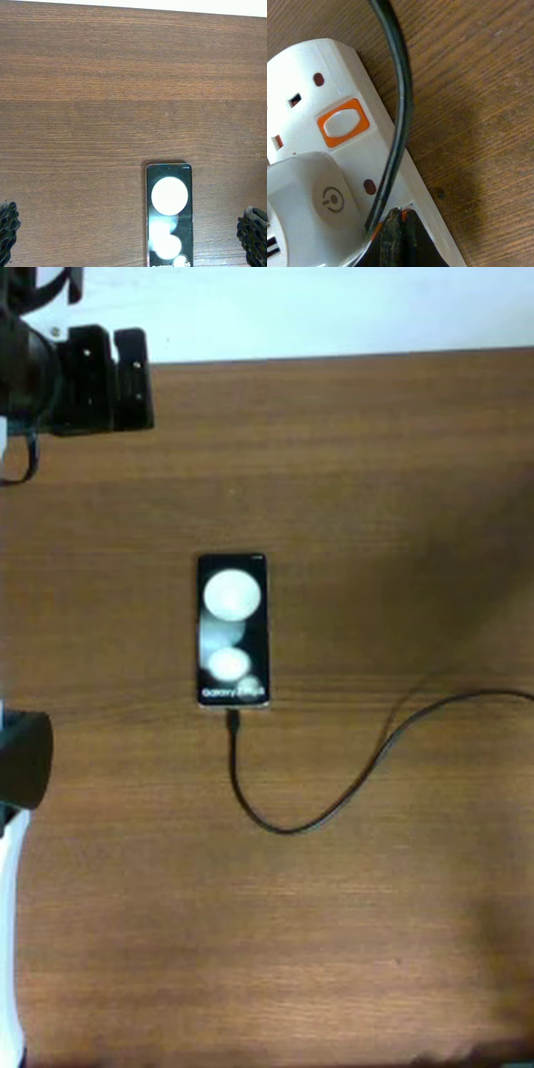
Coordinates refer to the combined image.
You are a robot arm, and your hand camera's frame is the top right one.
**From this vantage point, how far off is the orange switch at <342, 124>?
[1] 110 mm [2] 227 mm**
[1]

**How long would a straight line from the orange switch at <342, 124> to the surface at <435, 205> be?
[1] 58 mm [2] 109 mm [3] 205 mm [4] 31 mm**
[1]

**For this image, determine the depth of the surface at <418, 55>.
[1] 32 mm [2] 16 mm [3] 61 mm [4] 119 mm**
[4]

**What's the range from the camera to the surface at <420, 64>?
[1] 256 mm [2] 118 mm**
[2]

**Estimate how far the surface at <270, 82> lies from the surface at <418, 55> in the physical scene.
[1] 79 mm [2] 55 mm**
[1]

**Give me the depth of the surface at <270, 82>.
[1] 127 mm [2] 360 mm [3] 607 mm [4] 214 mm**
[1]

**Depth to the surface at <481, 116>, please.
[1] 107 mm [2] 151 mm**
[1]

